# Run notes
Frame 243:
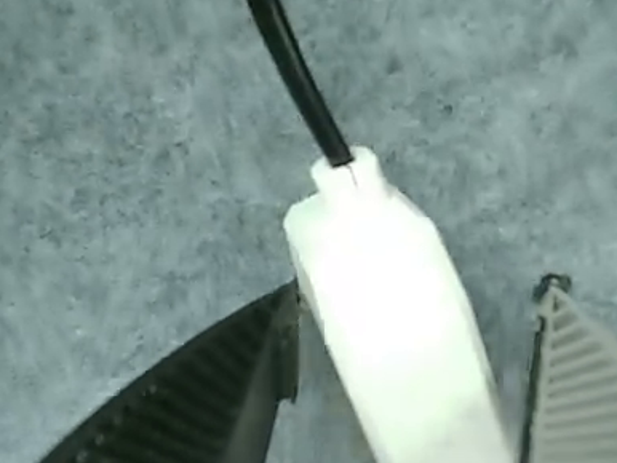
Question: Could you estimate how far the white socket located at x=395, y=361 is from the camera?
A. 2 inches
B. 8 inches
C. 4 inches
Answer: C

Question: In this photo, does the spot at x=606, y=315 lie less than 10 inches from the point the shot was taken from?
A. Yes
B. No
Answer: A

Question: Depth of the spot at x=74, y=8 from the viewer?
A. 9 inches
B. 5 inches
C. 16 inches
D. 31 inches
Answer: B

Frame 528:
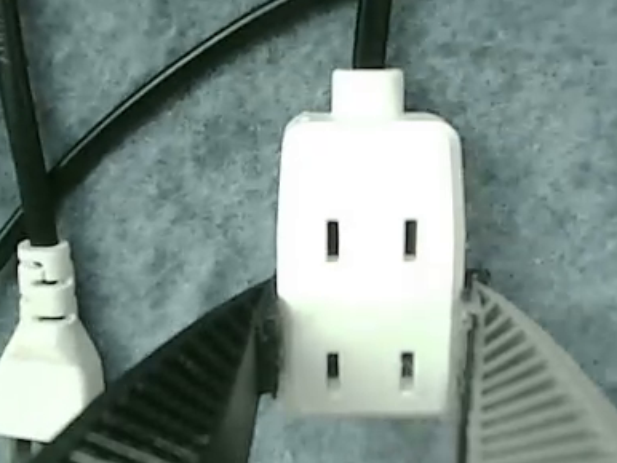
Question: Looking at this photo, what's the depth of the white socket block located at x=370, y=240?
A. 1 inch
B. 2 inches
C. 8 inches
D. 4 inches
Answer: D

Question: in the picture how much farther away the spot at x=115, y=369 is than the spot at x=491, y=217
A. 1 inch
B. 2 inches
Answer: A

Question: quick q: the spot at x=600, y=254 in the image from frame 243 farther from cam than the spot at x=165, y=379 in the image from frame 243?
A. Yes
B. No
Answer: A

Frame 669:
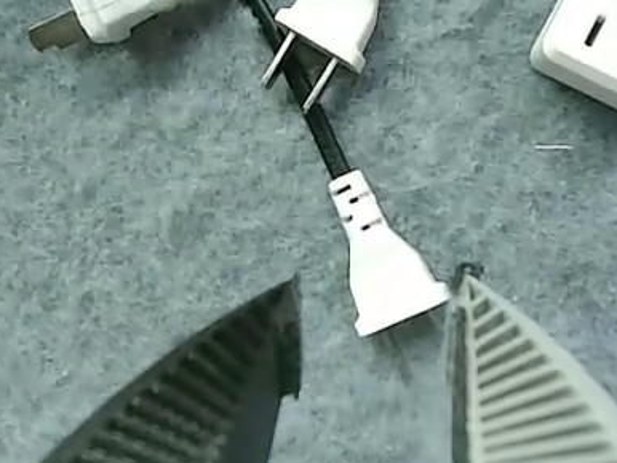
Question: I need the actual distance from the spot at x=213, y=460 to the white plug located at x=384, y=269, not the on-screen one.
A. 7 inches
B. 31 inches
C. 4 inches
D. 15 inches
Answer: C

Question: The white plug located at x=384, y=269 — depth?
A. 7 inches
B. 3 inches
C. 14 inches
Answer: A

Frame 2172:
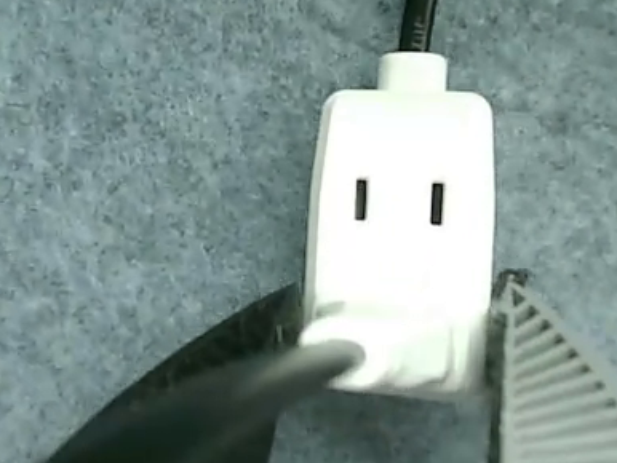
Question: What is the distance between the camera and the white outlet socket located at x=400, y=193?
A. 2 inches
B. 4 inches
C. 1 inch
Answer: B

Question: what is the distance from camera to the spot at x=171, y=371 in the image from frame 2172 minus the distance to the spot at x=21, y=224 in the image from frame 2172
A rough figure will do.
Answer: -2 inches

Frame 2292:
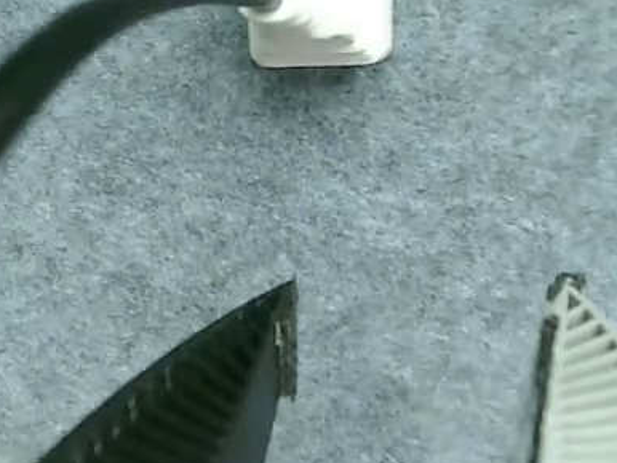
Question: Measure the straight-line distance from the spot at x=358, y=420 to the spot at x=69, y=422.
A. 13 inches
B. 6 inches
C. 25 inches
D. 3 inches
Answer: D

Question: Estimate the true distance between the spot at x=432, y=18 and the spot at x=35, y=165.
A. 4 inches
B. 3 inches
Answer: A

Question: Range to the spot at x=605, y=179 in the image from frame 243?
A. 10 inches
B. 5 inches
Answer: B

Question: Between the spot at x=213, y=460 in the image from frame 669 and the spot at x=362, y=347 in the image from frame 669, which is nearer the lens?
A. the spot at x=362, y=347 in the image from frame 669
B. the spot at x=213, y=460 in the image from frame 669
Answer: B

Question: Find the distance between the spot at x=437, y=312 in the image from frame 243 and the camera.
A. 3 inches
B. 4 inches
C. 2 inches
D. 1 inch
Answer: B

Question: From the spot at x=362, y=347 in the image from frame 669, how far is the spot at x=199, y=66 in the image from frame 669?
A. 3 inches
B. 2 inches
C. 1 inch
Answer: A

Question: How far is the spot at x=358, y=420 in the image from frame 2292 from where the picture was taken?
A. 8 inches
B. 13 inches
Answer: A

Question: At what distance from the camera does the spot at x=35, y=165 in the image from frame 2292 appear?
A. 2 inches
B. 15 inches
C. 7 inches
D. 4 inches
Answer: C

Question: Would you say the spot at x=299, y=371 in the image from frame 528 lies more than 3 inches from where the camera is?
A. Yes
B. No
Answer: A

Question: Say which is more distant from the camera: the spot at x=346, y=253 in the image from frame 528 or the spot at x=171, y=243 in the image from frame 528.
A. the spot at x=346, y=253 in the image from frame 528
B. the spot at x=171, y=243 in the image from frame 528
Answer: B

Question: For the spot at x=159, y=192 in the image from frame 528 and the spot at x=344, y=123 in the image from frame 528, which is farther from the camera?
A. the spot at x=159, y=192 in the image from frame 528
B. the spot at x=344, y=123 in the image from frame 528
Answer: A

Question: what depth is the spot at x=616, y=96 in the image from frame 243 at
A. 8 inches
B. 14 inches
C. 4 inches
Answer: C

